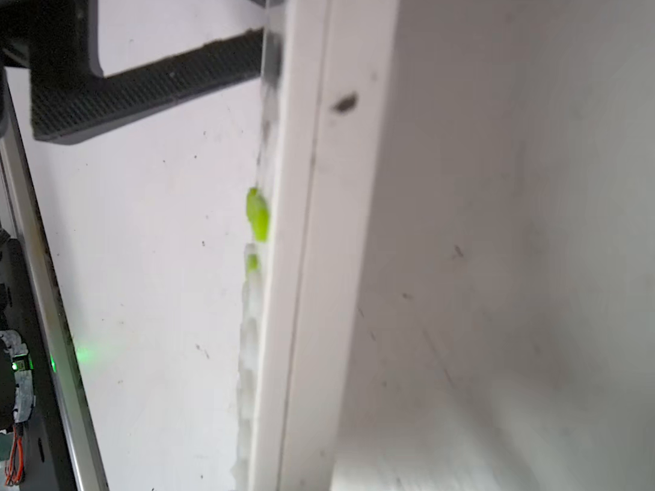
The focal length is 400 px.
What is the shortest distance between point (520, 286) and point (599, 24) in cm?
5.8

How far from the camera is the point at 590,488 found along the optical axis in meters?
0.10

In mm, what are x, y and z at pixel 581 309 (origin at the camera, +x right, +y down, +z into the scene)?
(59, 15, 102)

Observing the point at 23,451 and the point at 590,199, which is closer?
the point at 590,199

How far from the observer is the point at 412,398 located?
12.3 cm

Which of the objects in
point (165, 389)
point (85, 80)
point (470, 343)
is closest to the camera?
point (85, 80)

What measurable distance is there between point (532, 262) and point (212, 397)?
0.436 ft

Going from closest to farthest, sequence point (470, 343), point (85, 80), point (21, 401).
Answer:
point (85, 80)
point (470, 343)
point (21, 401)

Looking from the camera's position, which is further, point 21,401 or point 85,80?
point 21,401

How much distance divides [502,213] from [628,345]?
0.127ft

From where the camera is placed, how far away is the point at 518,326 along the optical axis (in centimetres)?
10.9

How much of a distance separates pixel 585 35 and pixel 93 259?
0.798 ft

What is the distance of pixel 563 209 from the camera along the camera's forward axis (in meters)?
0.10

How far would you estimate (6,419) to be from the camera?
24.0 cm

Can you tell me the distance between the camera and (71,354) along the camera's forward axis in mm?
255

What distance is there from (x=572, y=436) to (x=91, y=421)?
10.26 inches

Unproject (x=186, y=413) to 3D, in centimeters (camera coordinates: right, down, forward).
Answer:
(-6.7, 7.4, 17.9)

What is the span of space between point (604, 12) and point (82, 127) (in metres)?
0.12

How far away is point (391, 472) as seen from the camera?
0.411 feet

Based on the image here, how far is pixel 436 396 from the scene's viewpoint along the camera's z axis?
119 millimetres

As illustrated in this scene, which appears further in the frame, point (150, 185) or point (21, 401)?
point (21, 401)

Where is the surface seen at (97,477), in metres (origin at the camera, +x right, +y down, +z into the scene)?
(-0.147, 0.139, 0.232)

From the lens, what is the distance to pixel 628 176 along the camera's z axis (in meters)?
0.10
